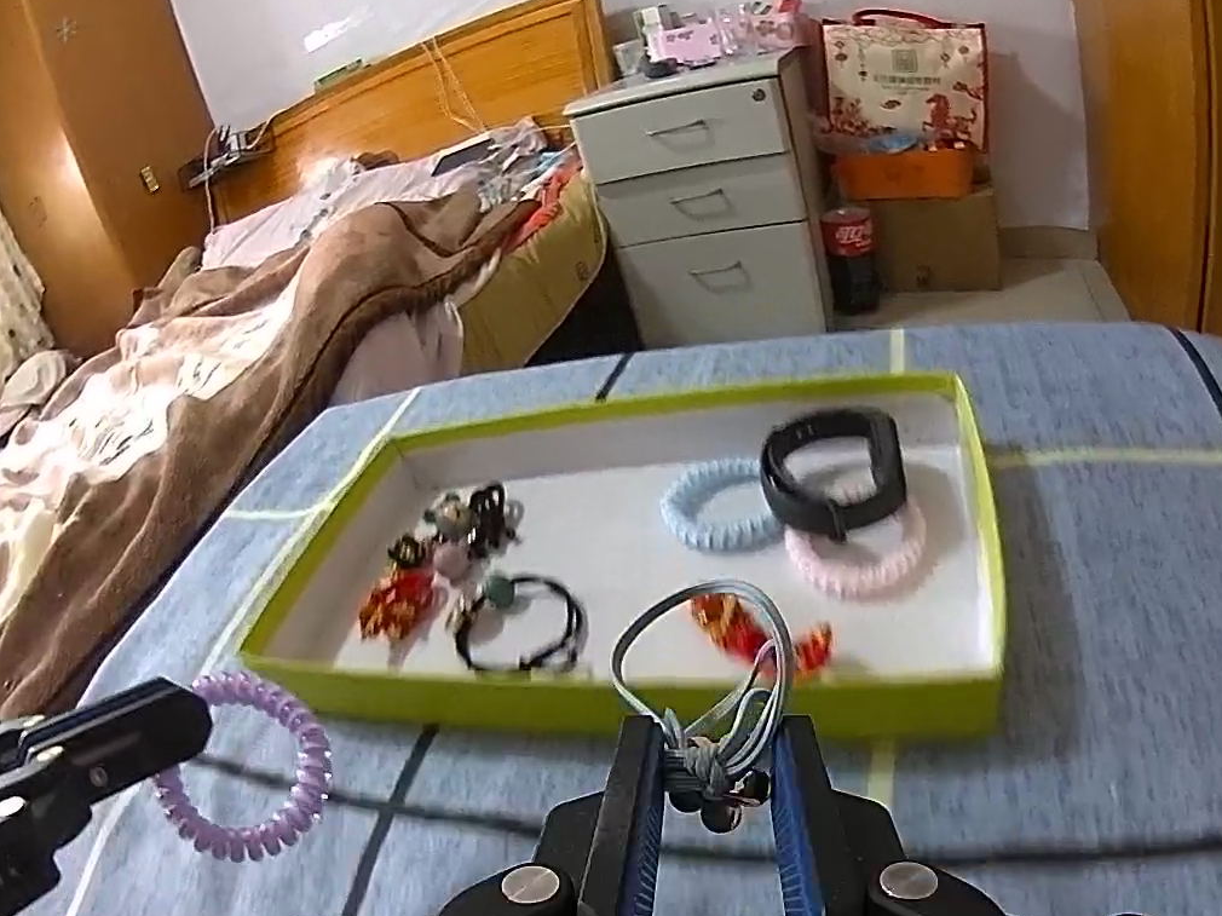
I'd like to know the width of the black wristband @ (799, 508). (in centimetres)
Edge to edge, the black wristband @ (799, 508) spans 5.0 centimetres.
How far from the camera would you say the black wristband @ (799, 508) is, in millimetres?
From the lens, the black wristband @ (799, 508) is about 253 millimetres away.
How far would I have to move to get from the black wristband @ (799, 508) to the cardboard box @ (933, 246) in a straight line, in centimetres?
From the black wristband @ (799, 508) to the cardboard box @ (933, 246) it is 141.0 centimetres.
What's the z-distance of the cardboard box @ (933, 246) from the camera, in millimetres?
The z-distance from the camera to the cardboard box @ (933, 246) is 1431 millimetres.
